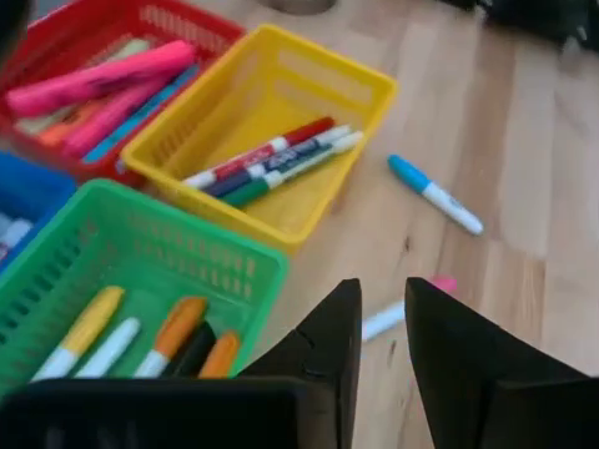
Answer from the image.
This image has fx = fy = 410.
In image terms, which way, right or left, should the gripper shift to go from the pink-capped marker at column 381, row 322 over to the pink marker at column 38, row 99?
[a] right [b] left
=> [b] left
If the pink marker at column 38, row 99 slid into the pink-capped marker at column 381, row 322, which way would the pink-capped marker at column 381, row 322 get knocked from the camera's view, right or left?
[a] right [b] left
=> [a] right
A curtain is lowered over the photo from its top edge. Which of the pink-capped marker at column 381, row 322 or the pink marker at column 38, row 99 gets covered first?
[a] the pink-capped marker [b] the pink marker
=> [b] the pink marker
